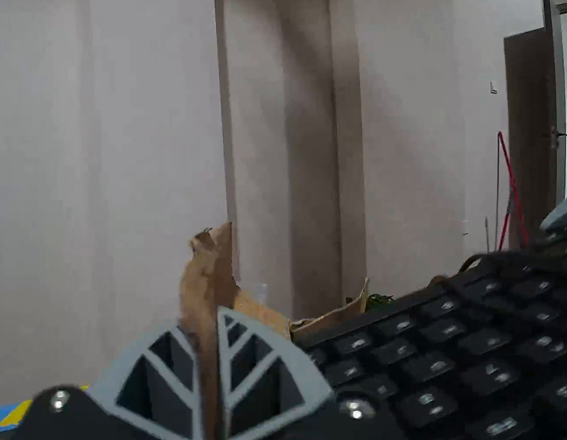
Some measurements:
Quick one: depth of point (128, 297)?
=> 60.2 inches
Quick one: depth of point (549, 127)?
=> 130.0 inches
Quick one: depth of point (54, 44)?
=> 55.9 inches
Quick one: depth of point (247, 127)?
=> 77.8 inches
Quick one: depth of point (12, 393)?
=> 57.5 inches
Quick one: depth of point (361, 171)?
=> 86.3 inches
